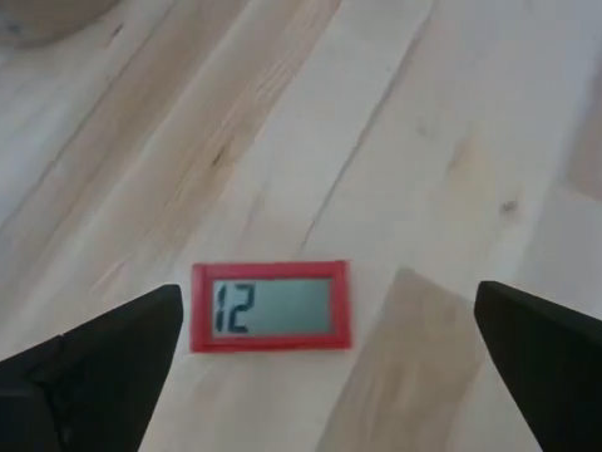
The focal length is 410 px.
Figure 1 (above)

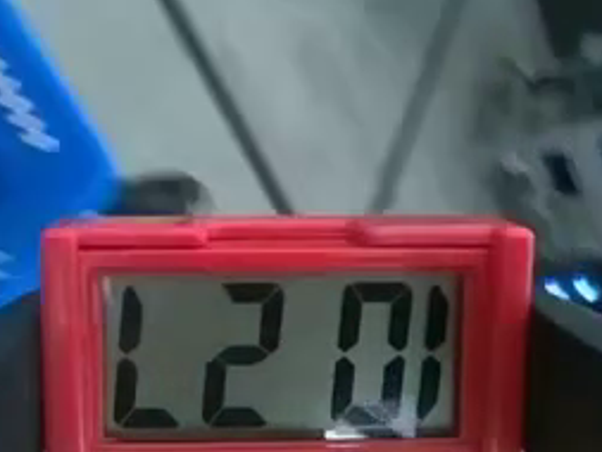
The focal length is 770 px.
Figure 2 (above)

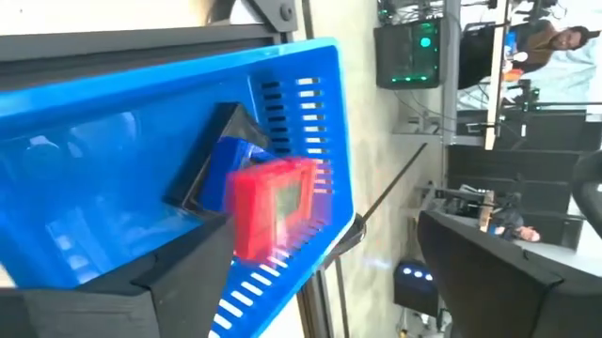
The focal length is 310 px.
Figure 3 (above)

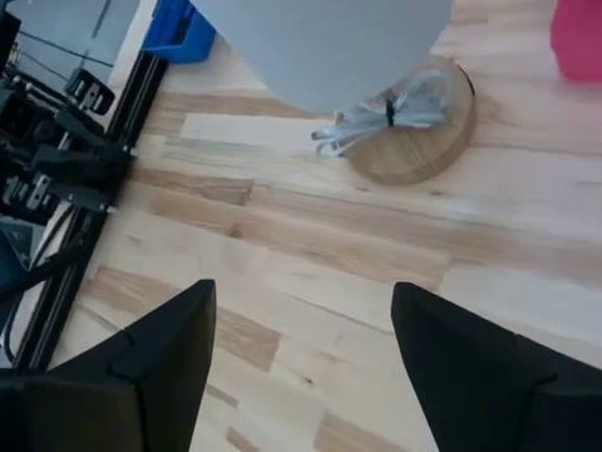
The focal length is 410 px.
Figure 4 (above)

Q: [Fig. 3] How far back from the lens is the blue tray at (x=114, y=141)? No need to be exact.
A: about 5 inches
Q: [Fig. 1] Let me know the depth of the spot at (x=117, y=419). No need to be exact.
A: about 3 inches
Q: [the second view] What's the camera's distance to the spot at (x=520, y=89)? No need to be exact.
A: about 146 inches
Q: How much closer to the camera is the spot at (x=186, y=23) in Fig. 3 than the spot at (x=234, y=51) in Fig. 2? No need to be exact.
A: 73 inches
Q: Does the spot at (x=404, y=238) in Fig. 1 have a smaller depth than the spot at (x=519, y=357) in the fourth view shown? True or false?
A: false
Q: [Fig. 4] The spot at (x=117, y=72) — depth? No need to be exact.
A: about 32 inches
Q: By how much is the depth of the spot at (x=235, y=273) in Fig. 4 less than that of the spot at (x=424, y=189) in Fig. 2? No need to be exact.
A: 98 inches
